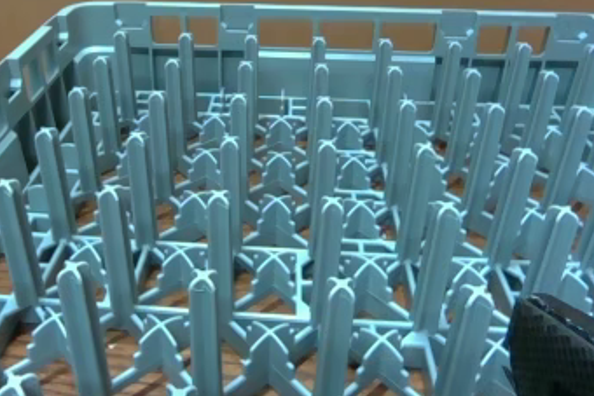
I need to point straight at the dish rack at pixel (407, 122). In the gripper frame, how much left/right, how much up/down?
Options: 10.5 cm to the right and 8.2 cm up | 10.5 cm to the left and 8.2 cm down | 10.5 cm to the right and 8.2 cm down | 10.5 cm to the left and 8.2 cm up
10.5 cm to the right and 8.2 cm down
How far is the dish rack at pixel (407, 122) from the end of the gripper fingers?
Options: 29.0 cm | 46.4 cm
29.0 cm
